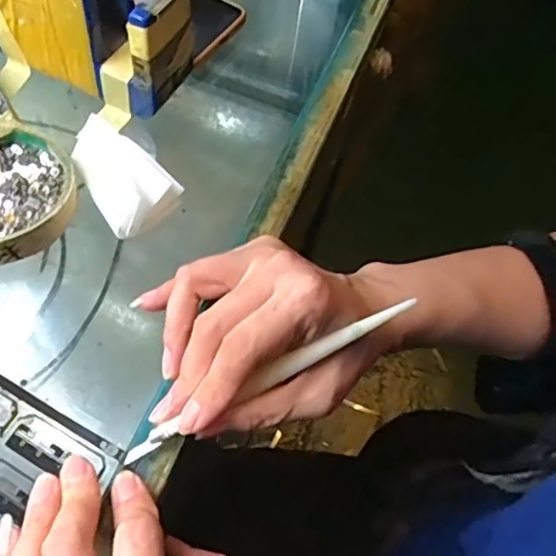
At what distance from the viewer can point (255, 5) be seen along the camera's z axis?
671 mm

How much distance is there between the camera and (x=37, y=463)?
0.882 ft

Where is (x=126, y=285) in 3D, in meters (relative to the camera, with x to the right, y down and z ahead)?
(-0.134, 0.006, 0.514)

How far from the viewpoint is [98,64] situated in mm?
344

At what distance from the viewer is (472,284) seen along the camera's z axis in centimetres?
33.3

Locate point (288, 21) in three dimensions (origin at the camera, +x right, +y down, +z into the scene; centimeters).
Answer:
(1.2, -30.6, 67.7)

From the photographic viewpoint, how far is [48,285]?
496 mm

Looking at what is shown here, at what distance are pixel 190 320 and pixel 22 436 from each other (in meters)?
0.092

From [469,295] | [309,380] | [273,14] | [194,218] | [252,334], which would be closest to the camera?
[252,334]

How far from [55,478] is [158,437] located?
0.152 feet

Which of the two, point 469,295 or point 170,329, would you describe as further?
point 469,295

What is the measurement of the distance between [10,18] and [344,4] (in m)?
0.277

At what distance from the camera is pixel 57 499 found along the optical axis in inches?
9.91

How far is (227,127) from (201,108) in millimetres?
36

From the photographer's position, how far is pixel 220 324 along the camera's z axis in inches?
10.75

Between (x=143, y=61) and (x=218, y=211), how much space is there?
0.269 m

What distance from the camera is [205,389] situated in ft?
0.870

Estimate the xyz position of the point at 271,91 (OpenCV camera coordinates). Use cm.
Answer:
(-0.7, -20.0, 61.4)

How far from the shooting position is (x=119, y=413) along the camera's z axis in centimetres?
45.0

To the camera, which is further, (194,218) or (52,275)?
(194,218)

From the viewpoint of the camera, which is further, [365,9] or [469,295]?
[365,9]

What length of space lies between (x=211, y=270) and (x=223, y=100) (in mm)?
368

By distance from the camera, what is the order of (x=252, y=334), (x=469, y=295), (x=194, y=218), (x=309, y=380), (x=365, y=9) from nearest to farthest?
(x=252, y=334) < (x=309, y=380) < (x=469, y=295) < (x=365, y=9) < (x=194, y=218)
